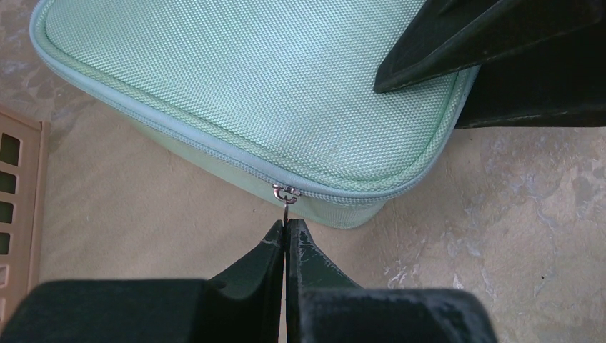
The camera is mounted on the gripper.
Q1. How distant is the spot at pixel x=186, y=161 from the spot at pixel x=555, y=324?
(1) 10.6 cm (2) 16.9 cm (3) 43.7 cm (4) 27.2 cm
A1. (4) 27.2 cm

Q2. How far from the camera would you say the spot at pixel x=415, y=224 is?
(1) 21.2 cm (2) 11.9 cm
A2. (1) 21.2 cm

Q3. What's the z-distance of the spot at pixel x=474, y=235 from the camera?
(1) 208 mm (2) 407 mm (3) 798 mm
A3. (1) 208 mm

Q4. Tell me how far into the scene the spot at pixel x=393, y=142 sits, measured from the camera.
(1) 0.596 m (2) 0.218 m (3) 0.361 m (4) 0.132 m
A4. (4) 0.132 m

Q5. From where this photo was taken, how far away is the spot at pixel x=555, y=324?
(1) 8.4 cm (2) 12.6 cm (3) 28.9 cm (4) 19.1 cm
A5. (4) 19.1 cm

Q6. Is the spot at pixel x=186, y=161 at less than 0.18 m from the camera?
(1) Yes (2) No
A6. (2) No

